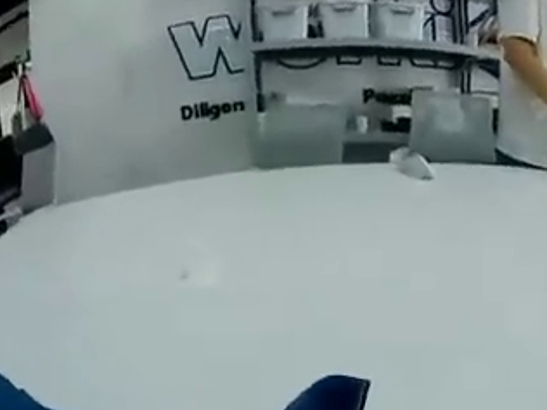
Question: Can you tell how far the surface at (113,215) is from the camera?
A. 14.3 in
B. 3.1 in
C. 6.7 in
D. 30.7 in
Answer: D

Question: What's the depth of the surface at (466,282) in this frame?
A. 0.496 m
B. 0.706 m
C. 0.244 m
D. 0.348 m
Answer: D

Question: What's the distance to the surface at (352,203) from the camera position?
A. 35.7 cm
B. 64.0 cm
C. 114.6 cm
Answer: B

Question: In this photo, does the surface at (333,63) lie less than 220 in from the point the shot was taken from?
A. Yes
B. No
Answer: A

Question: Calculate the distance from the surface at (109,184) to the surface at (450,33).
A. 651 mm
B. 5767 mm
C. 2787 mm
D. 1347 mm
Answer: C

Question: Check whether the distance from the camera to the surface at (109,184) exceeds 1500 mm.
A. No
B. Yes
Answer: B

